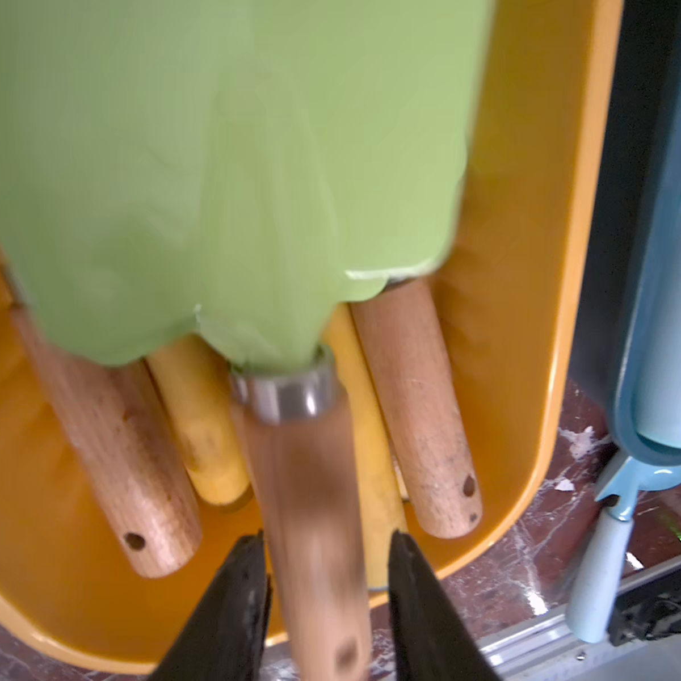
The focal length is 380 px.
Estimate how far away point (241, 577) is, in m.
0.079
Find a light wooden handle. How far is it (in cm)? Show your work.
Pixel: (397, 318)
Edges: (386, 423), (457, 402)
Apparent span = √((457 − 386)² + (423 − 402)²) = 74 px
Actual span ≈ 2.2 cm
Depth = focal length × actual span / apparent span = 380 × 2.2 / 74 = 11.3 cm
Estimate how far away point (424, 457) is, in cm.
11.6
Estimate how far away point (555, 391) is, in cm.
11.2
